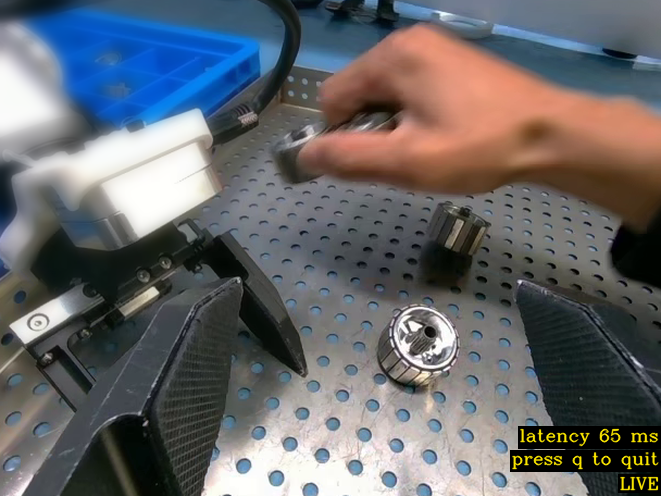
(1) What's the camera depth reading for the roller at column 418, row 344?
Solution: Approx. 20.3 cm.
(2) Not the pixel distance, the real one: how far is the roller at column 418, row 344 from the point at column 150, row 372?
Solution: Approx. 15.7 cm.
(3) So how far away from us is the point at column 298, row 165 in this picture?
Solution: Approx. 19.2 cm.
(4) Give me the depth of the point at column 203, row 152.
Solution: Approx. 13.9 cm.
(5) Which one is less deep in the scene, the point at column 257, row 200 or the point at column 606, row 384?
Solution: The point at column 606, row 384.
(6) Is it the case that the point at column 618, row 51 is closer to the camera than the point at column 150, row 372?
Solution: Nope.
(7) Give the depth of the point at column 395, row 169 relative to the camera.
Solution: Approx. 16.7 cm.
